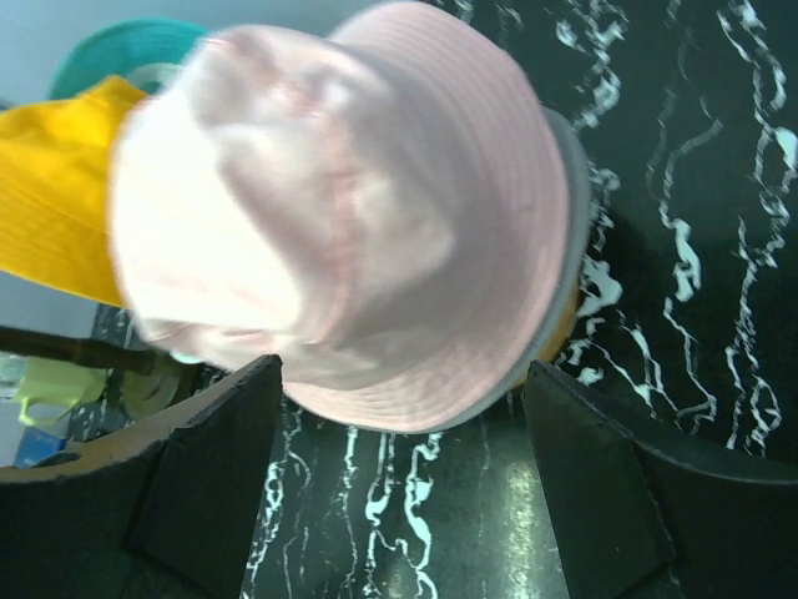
Prompt: Would moving right or moving left take the gripper away from the grey-lavender brim at (577, 212)?
Response: Left.

Prompt: If the gripper moved straight forward, would it pass the pink hat at (336, 212) at a distance of more than 0.013 m?
Response: Yes.

Prompt: If the gripper picked up the pink hat at (336, 212), would it bring it closer to the camera or farther from the camera to place it at the grey-lavender brim at (577, 212)?
Response: Farther.

